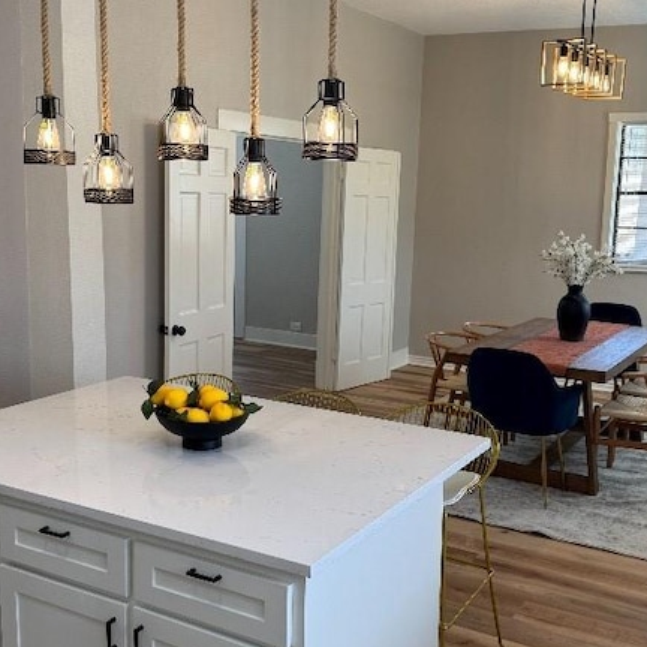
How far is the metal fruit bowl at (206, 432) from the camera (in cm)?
251.2
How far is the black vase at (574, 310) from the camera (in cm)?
553.1
